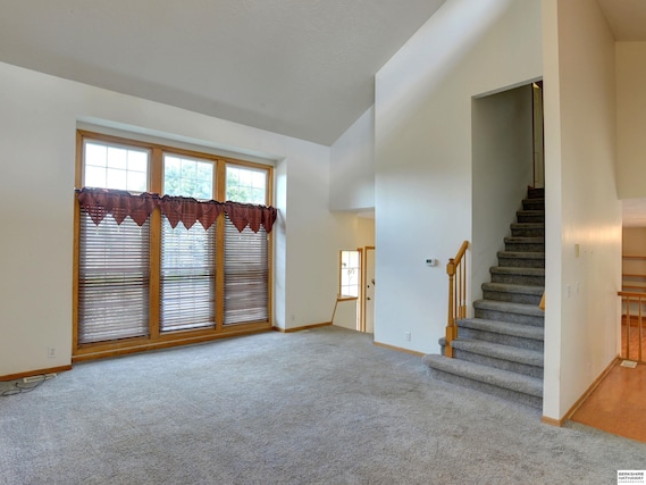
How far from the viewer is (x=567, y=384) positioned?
3160mm

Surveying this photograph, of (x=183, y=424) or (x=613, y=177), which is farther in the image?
(x=613, y=177)

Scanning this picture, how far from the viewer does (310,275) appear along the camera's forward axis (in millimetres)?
6484

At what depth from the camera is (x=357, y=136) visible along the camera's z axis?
631 cm

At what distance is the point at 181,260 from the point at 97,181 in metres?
1.50

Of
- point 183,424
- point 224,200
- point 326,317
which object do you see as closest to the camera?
point 183,424

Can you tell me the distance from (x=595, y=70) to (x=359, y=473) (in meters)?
4.53

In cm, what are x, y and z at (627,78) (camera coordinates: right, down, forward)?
(389, -210, 481)

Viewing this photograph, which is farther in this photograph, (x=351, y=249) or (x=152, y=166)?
(x=351, y=249)

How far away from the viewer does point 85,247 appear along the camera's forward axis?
440 cm

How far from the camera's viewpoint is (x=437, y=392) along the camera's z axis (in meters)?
3.66

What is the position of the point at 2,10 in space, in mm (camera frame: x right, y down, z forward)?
(-2916, -2108, 3223)

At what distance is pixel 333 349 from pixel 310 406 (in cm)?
189

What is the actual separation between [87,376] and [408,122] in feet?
16.5

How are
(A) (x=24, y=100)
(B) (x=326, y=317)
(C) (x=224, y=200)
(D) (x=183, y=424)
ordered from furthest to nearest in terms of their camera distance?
(B) (x=326, y=317), (C) (x=224, y=200), (A) (x=24, y=100), (D) (x=183, y=424)

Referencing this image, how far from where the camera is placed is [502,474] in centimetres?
236

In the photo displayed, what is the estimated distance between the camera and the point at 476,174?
458cm

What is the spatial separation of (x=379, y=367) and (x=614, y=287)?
10.6ft

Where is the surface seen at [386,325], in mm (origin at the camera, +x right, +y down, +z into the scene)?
(904, 1187, 5260)

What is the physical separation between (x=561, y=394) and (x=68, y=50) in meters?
5.67

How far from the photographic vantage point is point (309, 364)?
14.7 feet

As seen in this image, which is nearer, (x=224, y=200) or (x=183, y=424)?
(x=183, y=424)

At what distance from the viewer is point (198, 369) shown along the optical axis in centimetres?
420
